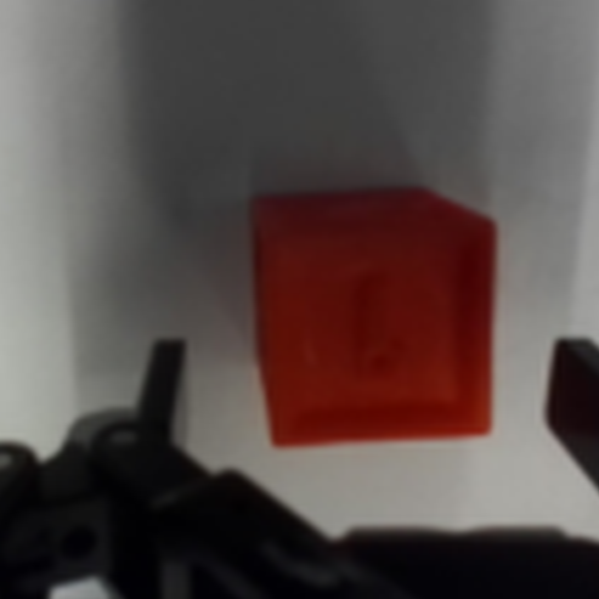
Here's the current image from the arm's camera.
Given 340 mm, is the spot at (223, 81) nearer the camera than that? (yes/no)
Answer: yes
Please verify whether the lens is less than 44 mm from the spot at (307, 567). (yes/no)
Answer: no
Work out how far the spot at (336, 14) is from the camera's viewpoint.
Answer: around 193 mm
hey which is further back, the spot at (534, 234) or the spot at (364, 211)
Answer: the spot at (534, 234)
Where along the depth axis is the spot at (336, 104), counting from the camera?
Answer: around 200 mm
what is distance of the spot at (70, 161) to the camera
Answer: around 195 mm
